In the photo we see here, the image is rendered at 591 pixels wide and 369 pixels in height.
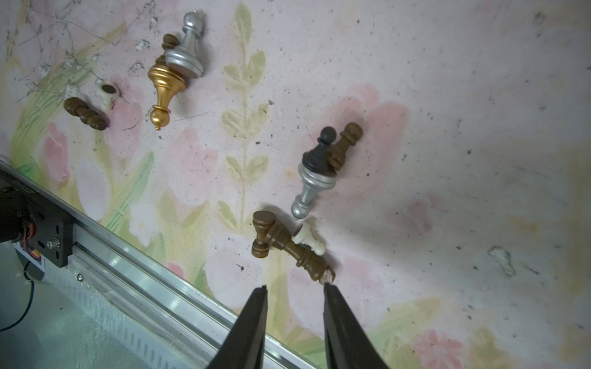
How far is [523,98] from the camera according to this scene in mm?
103

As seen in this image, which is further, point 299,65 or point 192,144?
point 192,144

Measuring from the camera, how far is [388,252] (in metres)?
0.137

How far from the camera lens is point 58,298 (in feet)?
0.940

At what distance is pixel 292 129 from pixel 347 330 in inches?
4.44

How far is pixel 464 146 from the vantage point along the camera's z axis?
11.4 centimetres

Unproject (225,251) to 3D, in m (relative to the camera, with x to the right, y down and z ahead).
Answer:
(-0.059, 0.059, 0.183)

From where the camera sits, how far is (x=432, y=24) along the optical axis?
0.110 metres

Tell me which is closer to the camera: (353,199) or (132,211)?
(353,199)

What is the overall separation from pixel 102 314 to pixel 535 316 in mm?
405

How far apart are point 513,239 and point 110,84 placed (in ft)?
1.084

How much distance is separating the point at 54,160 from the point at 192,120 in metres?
0.222

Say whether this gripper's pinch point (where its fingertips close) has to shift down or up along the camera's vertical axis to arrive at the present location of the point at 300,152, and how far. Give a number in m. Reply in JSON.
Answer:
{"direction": "up", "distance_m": 0.069}

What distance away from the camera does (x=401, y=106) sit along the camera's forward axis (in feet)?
0.398

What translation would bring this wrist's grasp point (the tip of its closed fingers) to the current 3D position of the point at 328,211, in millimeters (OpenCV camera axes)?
(25, -30, 51)

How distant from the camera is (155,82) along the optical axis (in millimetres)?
152

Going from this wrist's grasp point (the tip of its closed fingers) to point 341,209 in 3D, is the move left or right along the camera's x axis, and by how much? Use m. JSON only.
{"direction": "right", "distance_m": 0.033}

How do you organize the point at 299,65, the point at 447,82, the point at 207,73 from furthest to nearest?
1. the point at 207,73
2. the point at 299,65
3. the point at 447,82

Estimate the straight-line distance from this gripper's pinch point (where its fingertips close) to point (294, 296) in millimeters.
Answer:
80

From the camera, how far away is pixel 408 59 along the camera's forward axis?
0.116m

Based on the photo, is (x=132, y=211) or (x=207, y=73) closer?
(x=207, y=73)

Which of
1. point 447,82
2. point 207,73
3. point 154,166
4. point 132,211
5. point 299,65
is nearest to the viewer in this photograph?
point 447,82

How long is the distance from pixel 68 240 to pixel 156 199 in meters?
0.167

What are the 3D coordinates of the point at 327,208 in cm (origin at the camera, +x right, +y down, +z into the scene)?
(2.5, 1.9, 14.6)

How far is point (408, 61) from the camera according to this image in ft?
0.383

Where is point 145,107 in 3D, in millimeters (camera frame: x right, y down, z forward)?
(-134, -62, 189)

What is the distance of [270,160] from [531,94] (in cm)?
14.7
